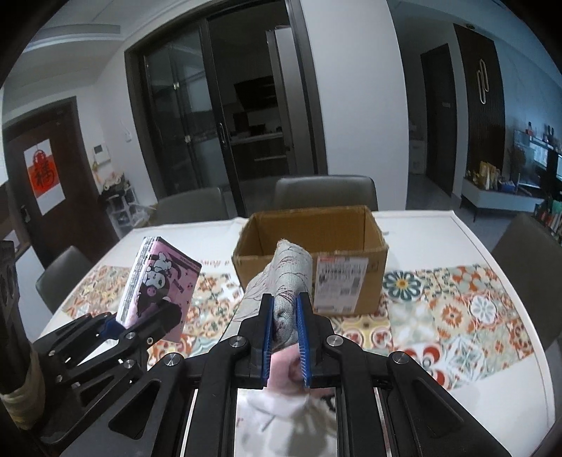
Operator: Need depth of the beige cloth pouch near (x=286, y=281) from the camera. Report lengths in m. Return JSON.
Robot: {"result_m": 0.119}
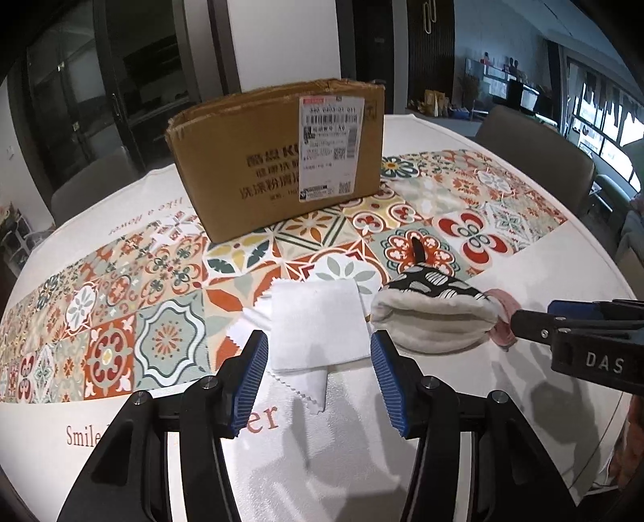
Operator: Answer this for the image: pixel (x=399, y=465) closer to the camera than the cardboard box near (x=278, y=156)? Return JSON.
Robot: {"result": true}
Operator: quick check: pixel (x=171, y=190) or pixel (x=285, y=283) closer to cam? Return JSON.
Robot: {"result": "pixel (x=285, y=283)"}
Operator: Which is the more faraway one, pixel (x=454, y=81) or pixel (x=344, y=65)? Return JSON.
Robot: {"result": "pixel (x=344, y=65)"}
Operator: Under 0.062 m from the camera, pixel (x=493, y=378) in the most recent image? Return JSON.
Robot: {"result": false}
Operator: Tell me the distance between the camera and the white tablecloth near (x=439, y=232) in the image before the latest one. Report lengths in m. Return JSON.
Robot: {"result_m": 0.526}
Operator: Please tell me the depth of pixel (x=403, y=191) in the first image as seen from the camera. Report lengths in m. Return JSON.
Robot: {"result_m": 1.373}
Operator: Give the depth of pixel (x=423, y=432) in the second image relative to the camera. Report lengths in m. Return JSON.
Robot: {"result_m": 0.059}
